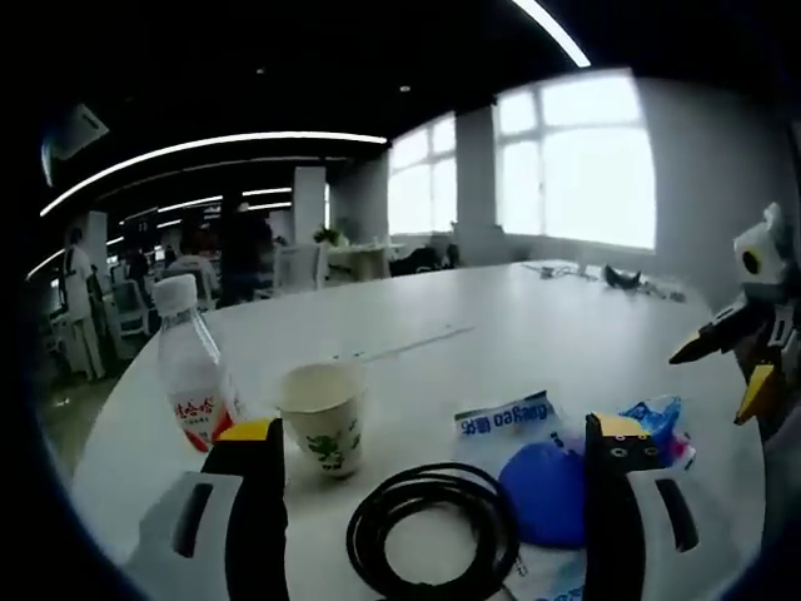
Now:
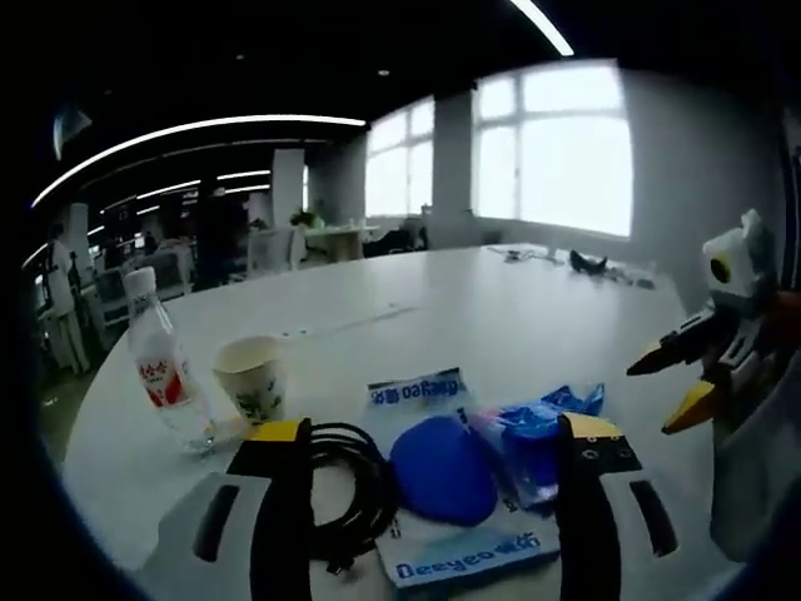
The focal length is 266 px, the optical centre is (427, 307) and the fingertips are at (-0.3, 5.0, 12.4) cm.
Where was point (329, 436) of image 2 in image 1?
[425, 476]
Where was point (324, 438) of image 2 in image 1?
[419, 479]
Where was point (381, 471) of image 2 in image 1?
[494, 508]
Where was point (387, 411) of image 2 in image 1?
[480, 441]
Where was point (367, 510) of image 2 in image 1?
[484, 552]
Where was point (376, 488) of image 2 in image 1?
[494, 528]
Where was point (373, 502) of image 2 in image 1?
[493, 543]
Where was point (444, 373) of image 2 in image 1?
[533, 397]
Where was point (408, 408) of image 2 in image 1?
[502, 436]
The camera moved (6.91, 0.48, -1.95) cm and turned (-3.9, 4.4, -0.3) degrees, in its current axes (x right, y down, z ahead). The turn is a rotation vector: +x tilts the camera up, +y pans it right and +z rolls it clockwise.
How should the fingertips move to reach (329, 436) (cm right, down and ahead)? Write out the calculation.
Same point in image 1: (425, 476)
Lens distortion: too large to triangulate
Depth ≈ 20.3 cm
Right of the camera ≈ -8.6 cm
Down from the camera ≈ 11.4 cm
From the fingertips = (right, down, depth) - fingertips = (-8.6, 11.4, 20.3) - (-0.3, 5.0, 12.4) = (-8.3, 6.4, 7.9) cm
Is that point where the fingertips would close? no
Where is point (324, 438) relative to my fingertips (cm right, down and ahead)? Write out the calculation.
Same point in image 1: (419, 479)
Lens distortion: too large to triangulate
Depth ≈ 20.1 cm
Right of the camera ≈ -9.0 cm
Down from the camera ≈ 11.6 cm
From the fingertips = (right, down, depth) - fingertips = (-9.0, 11.6, 20.1) - (-0.3, 5.0, 12.4) = (-8.7, 6.6, 7.7) cm
Is that point where the fingertips would close? no
